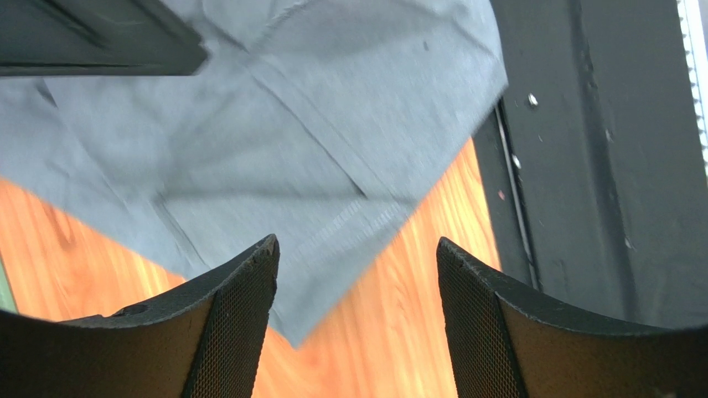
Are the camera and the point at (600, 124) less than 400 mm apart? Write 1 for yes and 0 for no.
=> 1
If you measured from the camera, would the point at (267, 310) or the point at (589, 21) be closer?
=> The point at (267, 310).
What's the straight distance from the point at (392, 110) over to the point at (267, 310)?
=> 180 mm.
